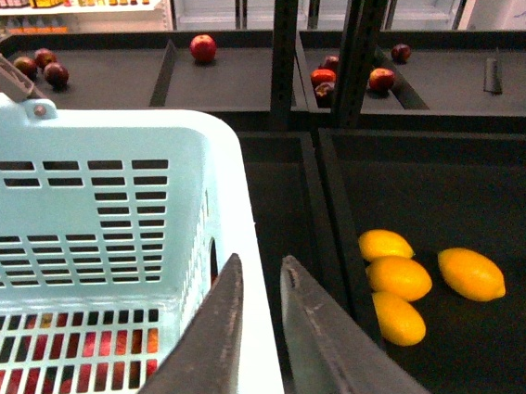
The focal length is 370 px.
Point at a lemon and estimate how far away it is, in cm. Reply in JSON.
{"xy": [468, 273], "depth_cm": 54.6}
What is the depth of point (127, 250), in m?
0.311
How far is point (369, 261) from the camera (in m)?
0.599
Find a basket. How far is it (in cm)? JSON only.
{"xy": [82, 222], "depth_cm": 28.2}
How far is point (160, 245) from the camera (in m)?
0.315
